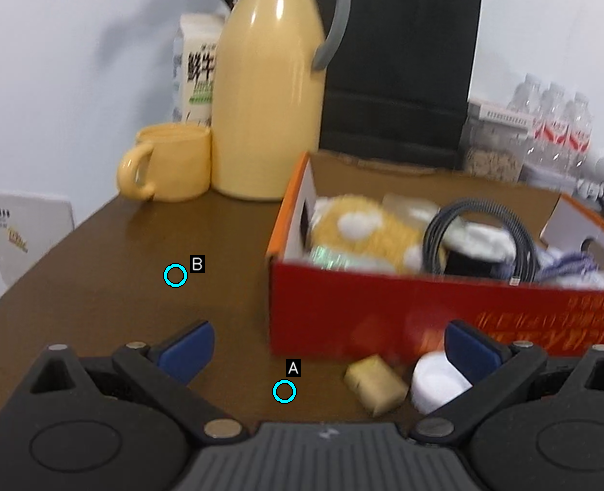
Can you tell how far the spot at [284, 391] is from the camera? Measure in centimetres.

19.4 cm

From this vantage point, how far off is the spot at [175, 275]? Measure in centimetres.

28.5 cm

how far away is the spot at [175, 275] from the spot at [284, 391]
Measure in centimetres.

14.3 cm

